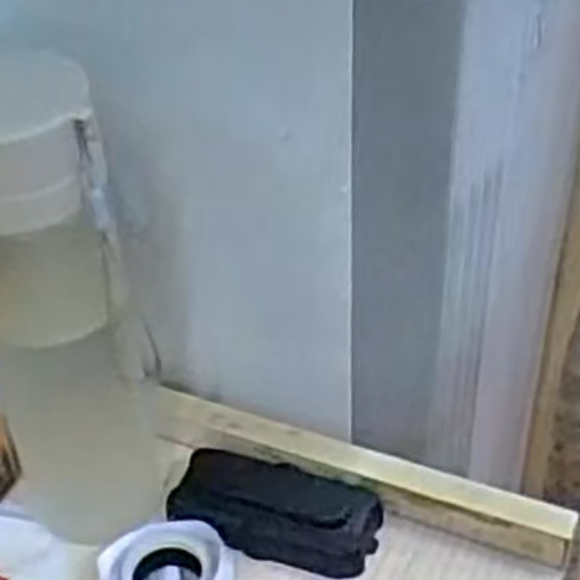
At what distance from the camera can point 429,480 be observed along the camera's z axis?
548 millimetres

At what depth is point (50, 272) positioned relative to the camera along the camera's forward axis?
0.443 m

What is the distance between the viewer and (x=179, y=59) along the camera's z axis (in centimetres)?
55.5

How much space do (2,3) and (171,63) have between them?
0.087 metres

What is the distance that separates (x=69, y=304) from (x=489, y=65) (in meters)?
0.222

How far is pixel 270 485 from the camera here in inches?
22.01

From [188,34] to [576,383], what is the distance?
43.3 centimetres

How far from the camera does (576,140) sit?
0.749m

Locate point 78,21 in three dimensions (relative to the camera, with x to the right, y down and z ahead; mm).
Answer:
(-104, -131, 537)

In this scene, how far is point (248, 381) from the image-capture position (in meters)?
0.690

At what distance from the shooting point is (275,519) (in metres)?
0.540

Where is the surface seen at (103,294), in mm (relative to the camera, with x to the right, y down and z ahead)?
(-79, 2, 456)

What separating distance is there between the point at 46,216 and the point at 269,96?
0.668ft

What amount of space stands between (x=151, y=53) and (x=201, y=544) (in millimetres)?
248

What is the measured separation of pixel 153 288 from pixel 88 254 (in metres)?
0.143

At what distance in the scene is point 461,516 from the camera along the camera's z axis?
1.777ft

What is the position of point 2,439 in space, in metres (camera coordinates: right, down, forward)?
(-0.151, 0.078, 0.554)

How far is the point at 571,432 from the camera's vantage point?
85.5 centimetres
